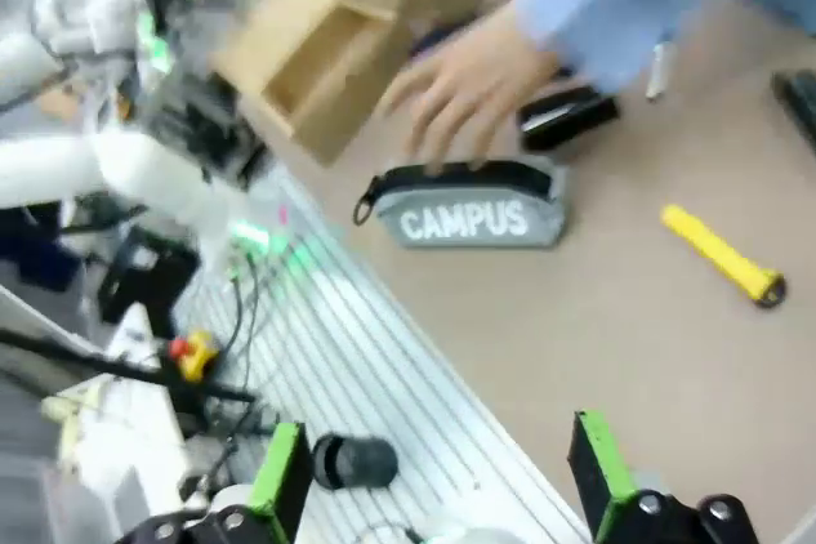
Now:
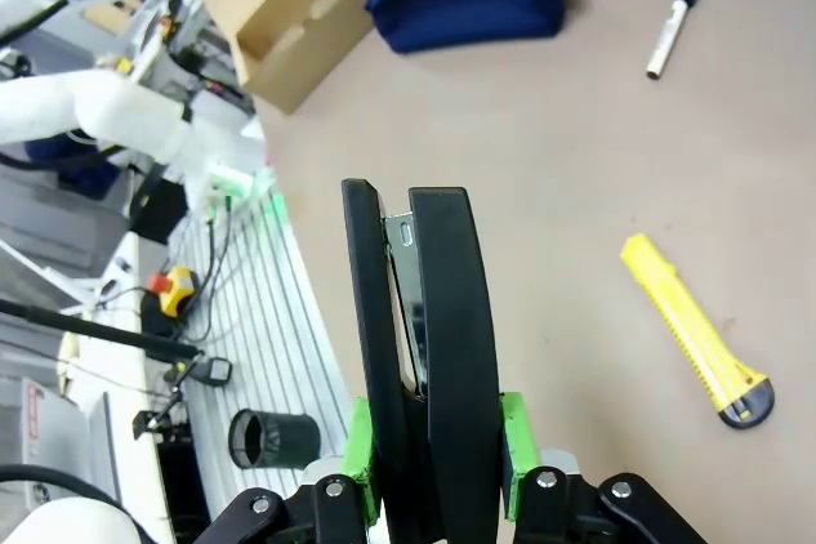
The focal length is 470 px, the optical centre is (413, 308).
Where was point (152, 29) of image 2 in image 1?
[105, 113]
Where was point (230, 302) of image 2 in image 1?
[264, 354]
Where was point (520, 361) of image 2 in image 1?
[610, 310]
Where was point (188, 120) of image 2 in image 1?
[207, 181]
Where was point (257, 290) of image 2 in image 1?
[294, 337]
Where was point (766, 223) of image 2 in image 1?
[751, 182]
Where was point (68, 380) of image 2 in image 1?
[75, 468]
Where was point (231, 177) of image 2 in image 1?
[250, 236]
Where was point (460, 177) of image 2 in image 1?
hidden
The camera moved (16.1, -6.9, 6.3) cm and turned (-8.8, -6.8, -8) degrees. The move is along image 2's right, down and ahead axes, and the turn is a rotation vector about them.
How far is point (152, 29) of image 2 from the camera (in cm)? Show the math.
In image 1: (105, 113)
Lens distortion: too large to triangulate
Estimated depth ≈ 197.2 cm
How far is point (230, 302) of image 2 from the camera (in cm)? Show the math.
In image 1: (264, 354)
Lens distortion: too large to triangulate
Estimated depth ≈ 83.6 cm
